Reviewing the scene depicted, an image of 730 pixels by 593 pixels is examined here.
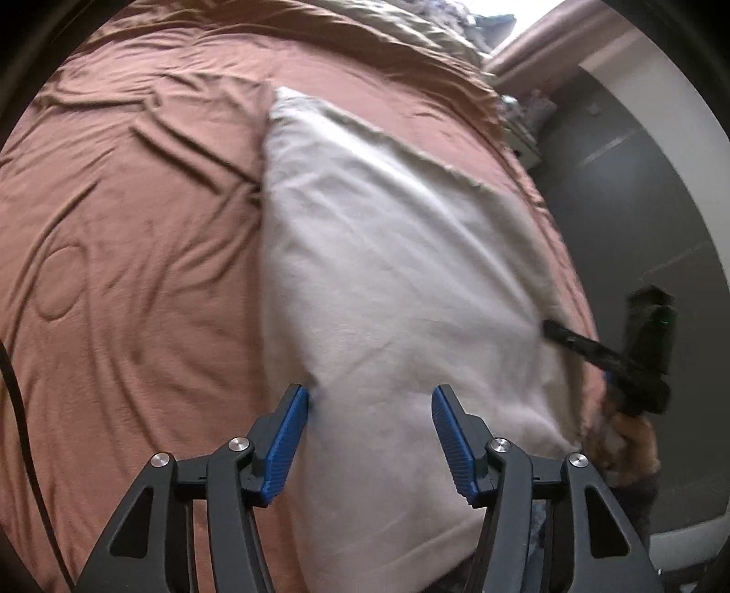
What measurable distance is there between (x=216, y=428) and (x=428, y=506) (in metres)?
0.12

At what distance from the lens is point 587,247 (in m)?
1.09

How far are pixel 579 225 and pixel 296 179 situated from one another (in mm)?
1562

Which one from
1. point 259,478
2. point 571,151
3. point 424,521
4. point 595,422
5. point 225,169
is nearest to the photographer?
point 259,478

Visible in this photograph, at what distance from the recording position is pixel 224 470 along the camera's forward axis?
2.40 inches

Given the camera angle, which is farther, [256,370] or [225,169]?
[225,169]

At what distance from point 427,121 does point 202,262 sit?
1.570 ft

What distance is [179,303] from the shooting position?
0.462 feet

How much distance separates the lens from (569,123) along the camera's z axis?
3.347 feet

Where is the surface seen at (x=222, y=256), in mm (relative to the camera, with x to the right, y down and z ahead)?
(-94, -40, 164)

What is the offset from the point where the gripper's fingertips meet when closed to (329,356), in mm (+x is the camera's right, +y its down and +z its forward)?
(-17, -15, 2)

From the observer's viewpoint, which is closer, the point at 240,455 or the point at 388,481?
the point at 240,455

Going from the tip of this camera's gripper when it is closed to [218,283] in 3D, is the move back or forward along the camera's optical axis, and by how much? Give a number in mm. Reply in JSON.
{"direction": "forward", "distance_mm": 27}

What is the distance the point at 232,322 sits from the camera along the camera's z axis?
15.6 cm

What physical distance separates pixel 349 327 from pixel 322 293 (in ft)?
0.07

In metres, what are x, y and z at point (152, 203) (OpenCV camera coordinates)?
(-0.153, -0.081, 0.145)

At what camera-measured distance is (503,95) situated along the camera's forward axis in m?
1.01

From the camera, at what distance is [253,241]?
0.18 m

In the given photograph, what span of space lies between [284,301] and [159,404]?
3.72 inches

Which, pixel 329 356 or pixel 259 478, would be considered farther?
pixel 329 356

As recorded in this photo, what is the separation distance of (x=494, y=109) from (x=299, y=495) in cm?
88.4

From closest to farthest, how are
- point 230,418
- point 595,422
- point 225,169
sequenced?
point 230,418, point 225,169, point 595,422

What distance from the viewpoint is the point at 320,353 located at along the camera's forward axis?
13.2cm

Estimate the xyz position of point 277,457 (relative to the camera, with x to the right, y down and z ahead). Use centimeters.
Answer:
(-2.7, 4.2, 7.3)

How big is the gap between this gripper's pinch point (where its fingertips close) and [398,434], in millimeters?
30

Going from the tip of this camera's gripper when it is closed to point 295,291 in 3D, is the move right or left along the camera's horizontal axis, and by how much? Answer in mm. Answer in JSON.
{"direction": "left", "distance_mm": 36}

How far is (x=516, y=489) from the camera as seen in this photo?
0.175 ft
